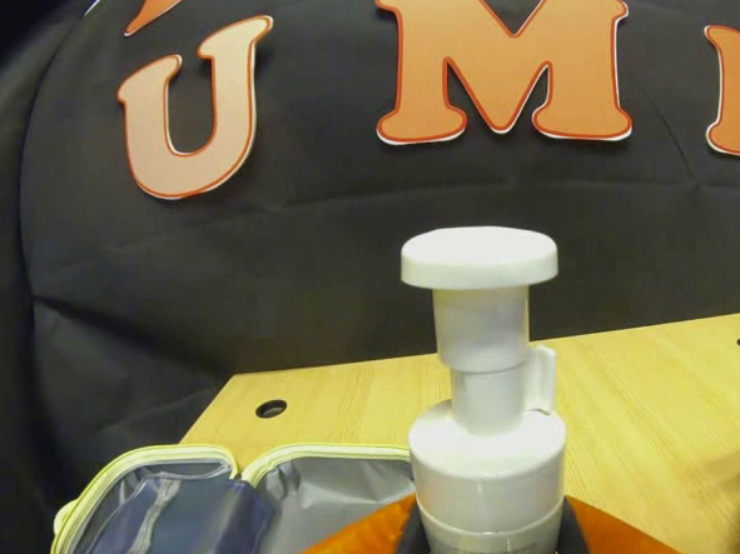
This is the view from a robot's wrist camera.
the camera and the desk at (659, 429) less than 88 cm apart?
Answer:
yes
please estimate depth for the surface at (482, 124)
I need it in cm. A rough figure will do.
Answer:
That's 54 cm.
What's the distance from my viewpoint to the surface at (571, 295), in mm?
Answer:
I'd say 618 mm.
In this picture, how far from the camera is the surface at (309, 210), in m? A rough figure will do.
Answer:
Estimated at 0.61 m.
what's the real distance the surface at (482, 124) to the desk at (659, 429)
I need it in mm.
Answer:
Around 539 mm, point to point.
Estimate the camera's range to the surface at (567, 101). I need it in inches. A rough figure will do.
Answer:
Roughly 20 in.
